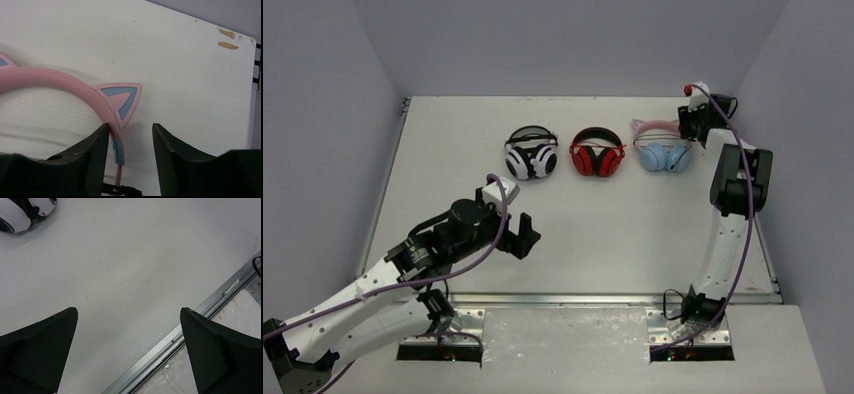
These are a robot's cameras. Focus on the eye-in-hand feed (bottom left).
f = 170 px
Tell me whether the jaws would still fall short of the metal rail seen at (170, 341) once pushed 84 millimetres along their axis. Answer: nope
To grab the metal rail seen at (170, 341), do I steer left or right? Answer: right
